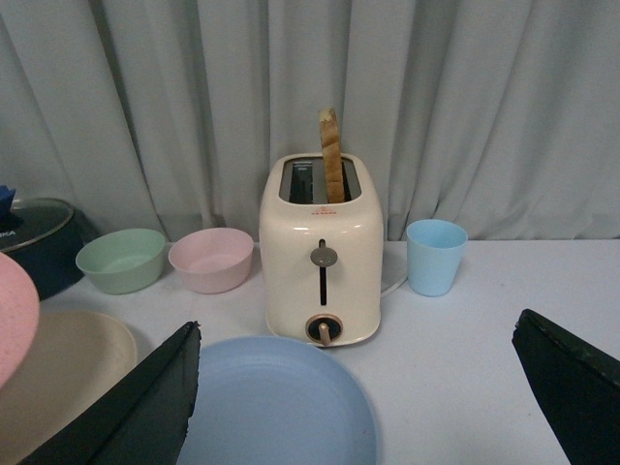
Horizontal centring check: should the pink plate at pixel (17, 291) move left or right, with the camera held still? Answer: right
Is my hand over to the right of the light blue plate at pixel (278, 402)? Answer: Yes
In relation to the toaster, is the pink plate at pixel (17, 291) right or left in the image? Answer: left
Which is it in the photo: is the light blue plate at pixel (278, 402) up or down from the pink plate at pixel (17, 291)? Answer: down
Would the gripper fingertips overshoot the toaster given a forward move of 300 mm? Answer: Yes
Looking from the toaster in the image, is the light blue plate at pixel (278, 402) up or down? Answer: down
